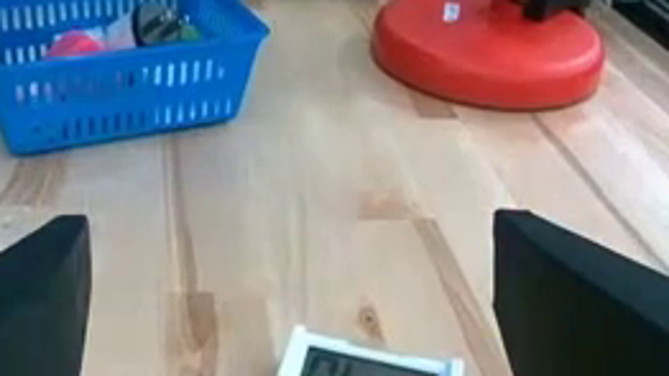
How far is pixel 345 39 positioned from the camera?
1.897 ft

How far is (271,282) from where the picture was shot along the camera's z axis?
0.354m

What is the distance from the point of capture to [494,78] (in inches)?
19.70

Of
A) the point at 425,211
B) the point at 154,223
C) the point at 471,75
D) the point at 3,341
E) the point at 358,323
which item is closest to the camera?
the point at 3,341

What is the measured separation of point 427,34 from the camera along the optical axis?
0.534m

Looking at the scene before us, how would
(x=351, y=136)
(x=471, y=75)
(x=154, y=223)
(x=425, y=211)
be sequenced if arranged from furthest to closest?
(x=471, y=75) > (x=351, y=136) > (x=425, y=211) > (x=154, y=223)

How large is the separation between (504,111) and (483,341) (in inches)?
7.98

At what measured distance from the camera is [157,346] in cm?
31.7

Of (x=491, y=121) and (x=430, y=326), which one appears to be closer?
(x=430, y=326)

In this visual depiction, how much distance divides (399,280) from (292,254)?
4.7cm

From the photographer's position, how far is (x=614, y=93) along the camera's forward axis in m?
0.543

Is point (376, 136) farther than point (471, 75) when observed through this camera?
No

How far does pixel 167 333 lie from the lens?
1.058 feet

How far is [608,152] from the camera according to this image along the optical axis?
1.567 feet

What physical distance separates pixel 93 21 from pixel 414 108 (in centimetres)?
19.9

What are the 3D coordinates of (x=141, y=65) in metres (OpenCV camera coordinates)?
(-0.097, -0.061, 0.406)

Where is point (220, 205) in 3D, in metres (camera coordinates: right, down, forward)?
(-0.055, 0.008, 0.396)

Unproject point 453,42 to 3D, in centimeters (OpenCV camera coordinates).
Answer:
(7.2, -9.1, 52.6)

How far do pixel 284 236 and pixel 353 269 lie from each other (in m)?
0.036

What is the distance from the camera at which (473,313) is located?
0.354m

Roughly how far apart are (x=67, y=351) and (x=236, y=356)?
0.230 m

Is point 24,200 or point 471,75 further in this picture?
point 471,75
